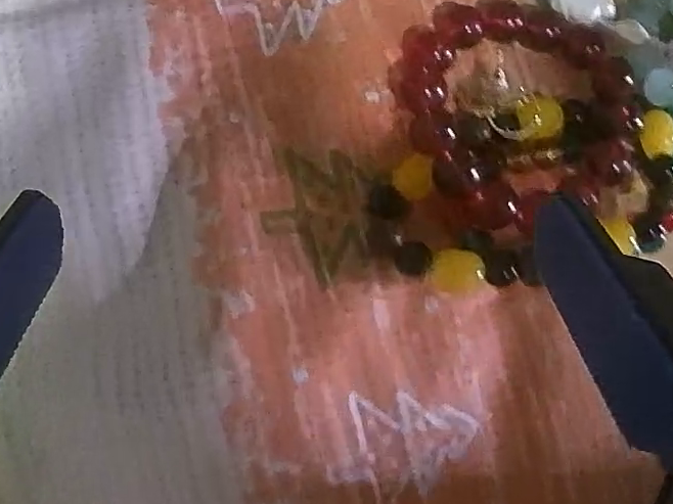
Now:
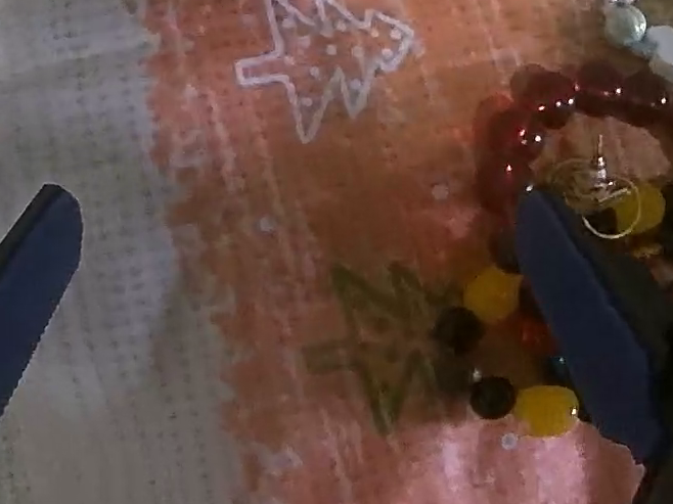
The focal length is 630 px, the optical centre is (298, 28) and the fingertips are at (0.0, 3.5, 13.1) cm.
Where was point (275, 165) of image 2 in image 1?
[243, 73]
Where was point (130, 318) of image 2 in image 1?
[125, 191]
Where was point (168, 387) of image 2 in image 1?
[152, 248]
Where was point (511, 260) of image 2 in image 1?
[427, 150]
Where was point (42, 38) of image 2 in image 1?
out of view
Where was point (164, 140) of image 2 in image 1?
[158, 52]
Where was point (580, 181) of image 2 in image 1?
[486, 88]
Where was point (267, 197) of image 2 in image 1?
[236, 96]
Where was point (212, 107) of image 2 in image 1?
[195, 28]
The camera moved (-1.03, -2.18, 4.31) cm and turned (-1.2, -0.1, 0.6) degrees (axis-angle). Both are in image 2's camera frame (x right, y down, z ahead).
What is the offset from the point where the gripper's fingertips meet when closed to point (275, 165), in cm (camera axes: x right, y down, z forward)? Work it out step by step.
Same point in image 1: (243, 73)
Lens distortion: small
Without the rotation = (243, 73) rotated by (1.2, 0.1, -0.6) degrees = (245, 60)
Parallax in y = 60 - 165 = -105 px
Pixels from centre = 60 - 28 = 32 px
Depth = (focal length * move down - pixels from centre * move ahead) / parallax = (630 * (-2.18) - 32 * 4.31) / (-105) = (-1373.4 - 137.92) / (-105) = -1511.32 / (-105) = 14.4 cm
Right of the camera = (x - centre x) * depth / focal length = (275 - 298) * 14.4 / 630 = -0.5 cm
Down from the camera = (y - centre y) * depth / focal length = (165 - 28) * 14.4 / 630 = 3.1 cm
From the fingertips = (right, down, depth) - fingertips = (-0.5, 3.1, 14.4) - (0.0, 3.5, 13.1) = (-0.5, -0.4, 1.3) cm
If I closed now, would that point be between the fingertips? maybe
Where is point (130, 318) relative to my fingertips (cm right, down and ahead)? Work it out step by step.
Same point in image 1: (125, 191)
Lens distortion: too large to triangulate
Estimated depth ~ 12.4 cm
Right of the camera ~ -3.7 cm
Down from the camera ~ 6.3 cm
From the fingertips = (right, down, depth) - fingertips = (-3.7, 6.3, 12.4) - (0.0, 3.5, 13.1) = (-3.7, 2.8, -0.7) cm
If I closed now, would that point be between the fingertips? no
